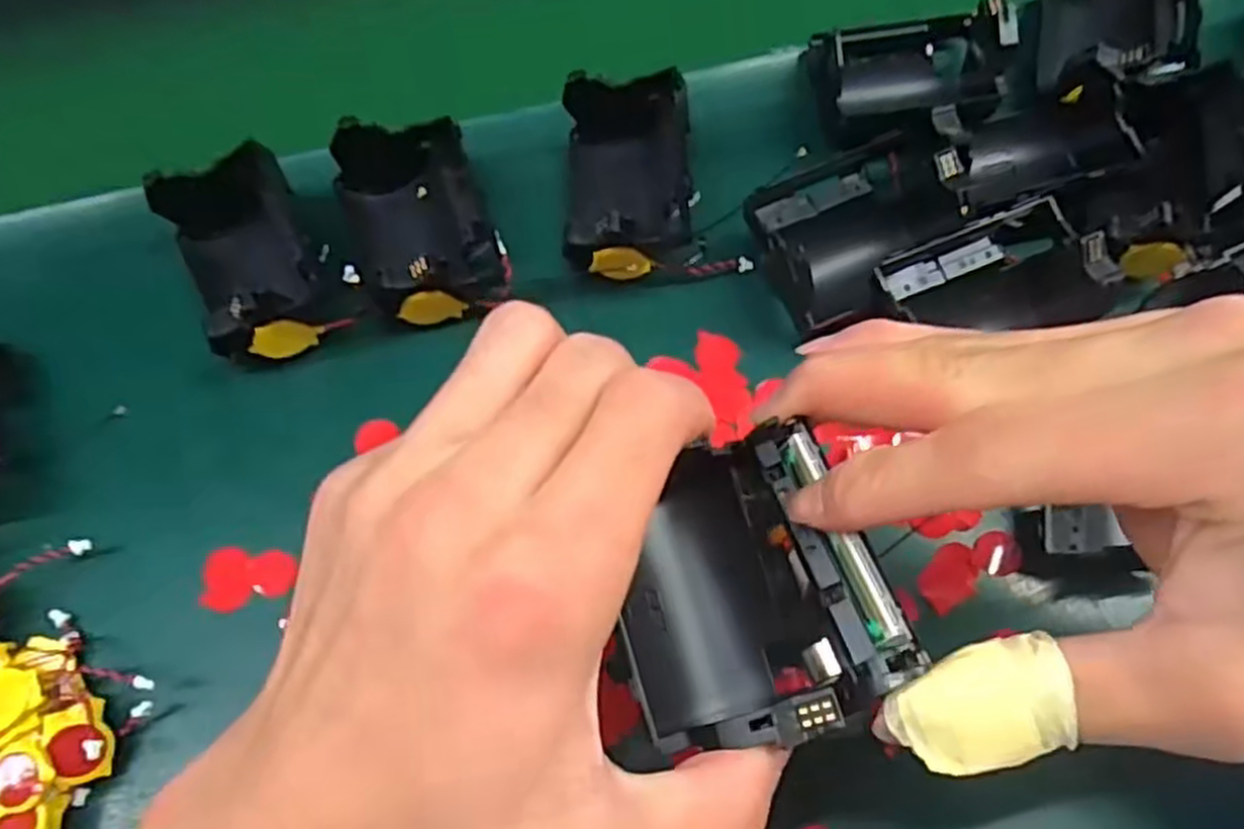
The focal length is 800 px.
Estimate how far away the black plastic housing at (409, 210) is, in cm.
29.8
